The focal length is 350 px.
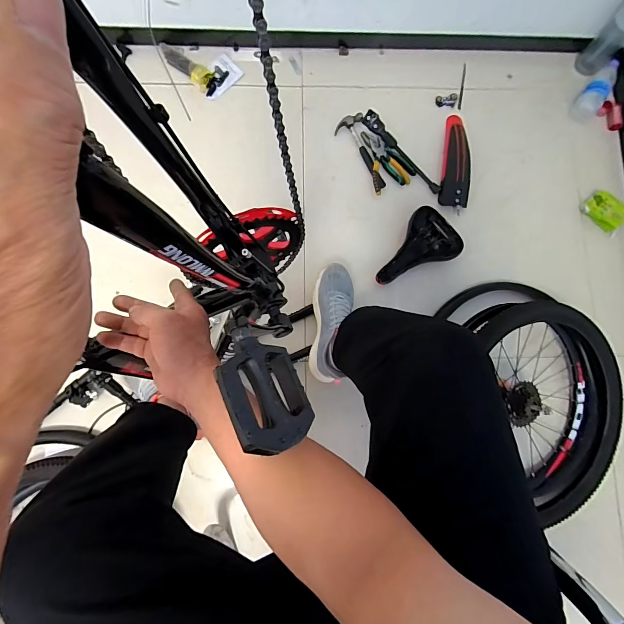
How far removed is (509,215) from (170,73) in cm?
103.3

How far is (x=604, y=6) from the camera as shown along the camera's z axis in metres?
0.84

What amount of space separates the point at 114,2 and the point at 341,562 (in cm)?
117.3

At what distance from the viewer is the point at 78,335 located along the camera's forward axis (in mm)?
113

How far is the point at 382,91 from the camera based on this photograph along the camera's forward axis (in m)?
1.01

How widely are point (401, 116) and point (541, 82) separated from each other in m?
0.40

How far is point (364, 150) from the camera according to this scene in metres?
0.97

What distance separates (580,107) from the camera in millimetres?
950

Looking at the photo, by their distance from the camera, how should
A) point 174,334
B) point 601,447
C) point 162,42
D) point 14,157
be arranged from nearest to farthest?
point 14,157
point 174,334
point 601,447
point 162,42

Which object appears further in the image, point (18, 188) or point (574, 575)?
point (574, 575)

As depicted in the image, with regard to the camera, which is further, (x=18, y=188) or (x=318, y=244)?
(x=318, y=244)

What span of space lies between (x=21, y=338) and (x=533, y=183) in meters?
1.16

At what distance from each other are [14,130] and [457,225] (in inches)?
39.71

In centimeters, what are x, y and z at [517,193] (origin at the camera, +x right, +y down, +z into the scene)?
(58.0, -33.2, 98.5)

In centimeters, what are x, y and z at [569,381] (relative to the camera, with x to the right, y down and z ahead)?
(68.0, 18.5, 92.4)

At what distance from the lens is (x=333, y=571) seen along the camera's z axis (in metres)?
0.27

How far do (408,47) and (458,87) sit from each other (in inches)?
7.16

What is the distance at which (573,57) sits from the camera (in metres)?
0.98

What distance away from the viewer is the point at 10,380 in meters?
0.10

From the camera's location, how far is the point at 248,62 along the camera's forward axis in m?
0.98

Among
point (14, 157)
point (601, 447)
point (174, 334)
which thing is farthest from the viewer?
point (601, 447)

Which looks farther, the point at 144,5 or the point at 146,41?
the point at 146,41

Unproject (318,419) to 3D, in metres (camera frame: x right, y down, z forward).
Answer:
(0.018, 0.269, 0.881)
